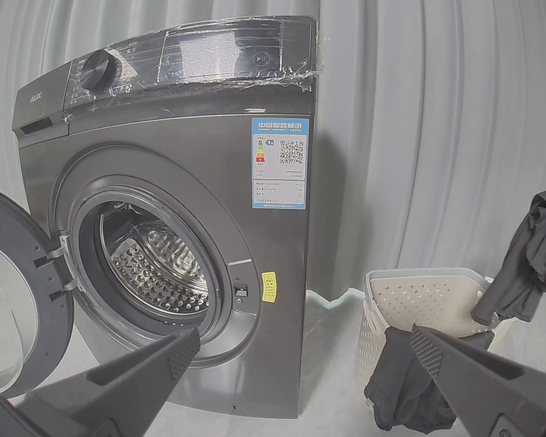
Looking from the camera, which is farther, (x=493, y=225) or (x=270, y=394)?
(x=493, y=225)

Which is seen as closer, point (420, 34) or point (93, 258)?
point (93, 258)

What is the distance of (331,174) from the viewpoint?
806 mm

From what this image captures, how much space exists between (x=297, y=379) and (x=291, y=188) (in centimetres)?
39.9

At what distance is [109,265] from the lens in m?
0.469

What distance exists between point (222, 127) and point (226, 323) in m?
0.318

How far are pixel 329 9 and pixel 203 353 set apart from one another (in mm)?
1113

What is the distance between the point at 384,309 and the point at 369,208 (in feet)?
1.392

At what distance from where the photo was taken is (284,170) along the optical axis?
27.0 cm

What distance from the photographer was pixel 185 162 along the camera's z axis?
0.931ft

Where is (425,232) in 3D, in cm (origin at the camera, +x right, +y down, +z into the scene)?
(65.0, 6.1, 83.2)

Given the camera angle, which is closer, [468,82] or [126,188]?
[126,188]

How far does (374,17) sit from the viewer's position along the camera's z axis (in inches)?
24.08

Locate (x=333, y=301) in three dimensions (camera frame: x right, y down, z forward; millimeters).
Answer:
(273, 384, 979)

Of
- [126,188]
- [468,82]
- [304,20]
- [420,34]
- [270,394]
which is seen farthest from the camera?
[468,82]

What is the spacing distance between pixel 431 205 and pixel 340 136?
1.589 feet

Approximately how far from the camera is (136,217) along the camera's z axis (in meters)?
0.680

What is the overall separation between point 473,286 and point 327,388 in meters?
0.555

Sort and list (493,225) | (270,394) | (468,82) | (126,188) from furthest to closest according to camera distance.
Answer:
(493,225) → (468,82) → (270,394) → (126,188)

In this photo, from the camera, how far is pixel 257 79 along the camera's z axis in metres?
0.228

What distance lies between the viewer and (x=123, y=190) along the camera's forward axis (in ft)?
1.038

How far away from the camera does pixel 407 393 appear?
1.113ft

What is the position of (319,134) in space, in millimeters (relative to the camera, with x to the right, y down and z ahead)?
(169, -314, 800)
